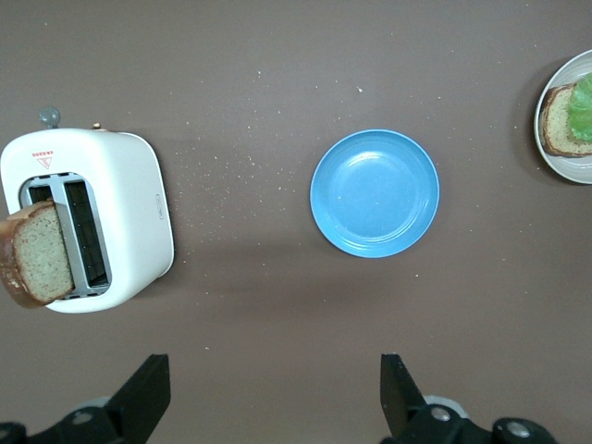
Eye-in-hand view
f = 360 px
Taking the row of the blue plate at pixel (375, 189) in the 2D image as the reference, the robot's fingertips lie below it.
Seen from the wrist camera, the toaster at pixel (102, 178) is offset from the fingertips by 21.6 cm left.
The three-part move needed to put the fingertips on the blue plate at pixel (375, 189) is 12.9 cm right, 8.4 cm up and 41.0 cm forward.
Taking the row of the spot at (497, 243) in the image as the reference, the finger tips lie below it.
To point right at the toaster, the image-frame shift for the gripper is up.
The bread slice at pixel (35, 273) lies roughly 33.9 cm from the fingertips.
